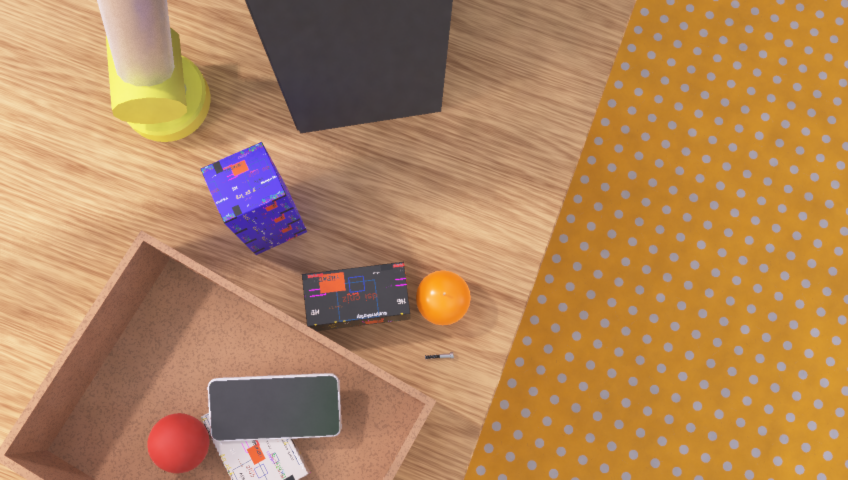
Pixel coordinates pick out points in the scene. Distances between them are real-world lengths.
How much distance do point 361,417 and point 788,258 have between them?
1127 millimetres

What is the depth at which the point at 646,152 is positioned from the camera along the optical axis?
6.052 ft

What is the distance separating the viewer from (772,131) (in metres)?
1.859

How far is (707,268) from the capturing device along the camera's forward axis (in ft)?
5.896

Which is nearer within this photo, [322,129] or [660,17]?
[322,129]

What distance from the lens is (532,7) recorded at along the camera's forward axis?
3.942ft

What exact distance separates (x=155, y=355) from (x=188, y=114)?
31.6 cm

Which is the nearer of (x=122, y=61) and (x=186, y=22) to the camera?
(x=122, y=61)

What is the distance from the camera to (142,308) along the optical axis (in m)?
1.107

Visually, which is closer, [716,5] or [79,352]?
[79,352]

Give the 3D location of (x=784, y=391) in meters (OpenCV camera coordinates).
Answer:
(0.737, 0.310, 1.749)

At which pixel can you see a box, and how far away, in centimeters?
(356, 296), 104.8 centimeters

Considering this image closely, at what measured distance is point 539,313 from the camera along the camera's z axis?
1773mm

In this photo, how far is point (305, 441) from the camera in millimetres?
1078

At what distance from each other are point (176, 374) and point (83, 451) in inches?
5.75

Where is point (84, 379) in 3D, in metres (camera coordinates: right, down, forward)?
(-0.421, 0.173, 1.062)

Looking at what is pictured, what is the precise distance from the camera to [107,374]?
1090mm

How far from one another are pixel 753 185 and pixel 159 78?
1309mm
